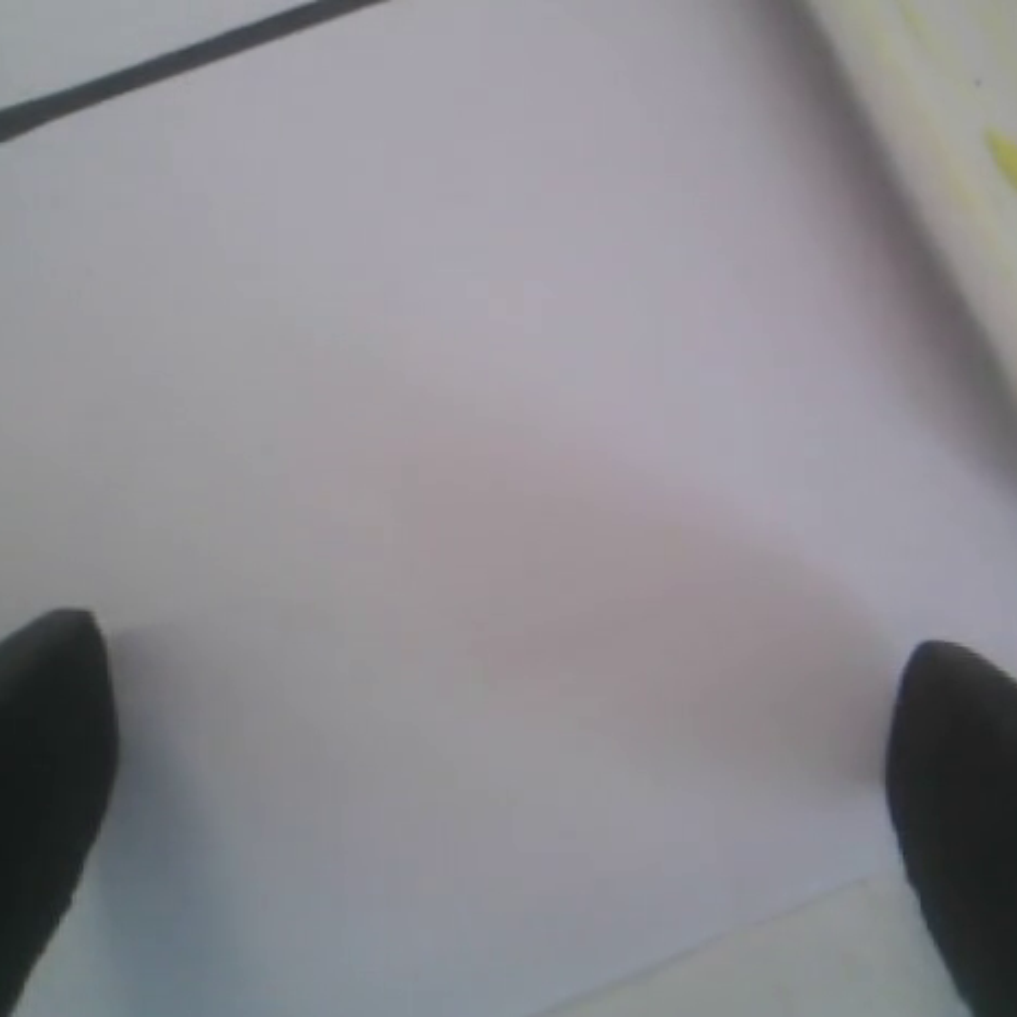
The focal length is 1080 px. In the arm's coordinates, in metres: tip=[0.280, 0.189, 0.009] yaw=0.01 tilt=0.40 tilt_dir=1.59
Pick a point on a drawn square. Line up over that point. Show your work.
Drawn square: pixel (128, 82)
Where the gripper would land: (515, 747)
Gap right in the image ≈ -0.049 m
Gap up in the image ≈ 0.080 m
Image right, in the arm's axes = (cos(yaw), sin(yaw)) = (cos(0.01), sin(0.01)) = (1.000, 0.010)
Image up, in the arm's axes = (-sin(yaw), cos(yaw)) = (-0.010, 1.000)
Move = gap right × image right + gap up × image up = -0.049 × (1.000, 0.010) + 0.080 × (-0.010, 1.000) = (-0.050, 0.080) m
New position = tip + move = (0.280, 0.189) + (-0.050, 0.080) = (0.230, 0.269) m
Length of the move = √((-0.050)² + 0.080²) = 0.094 m
Lined up before the move (within 0.02 m)? 0.094 ≥ 0.02, so no
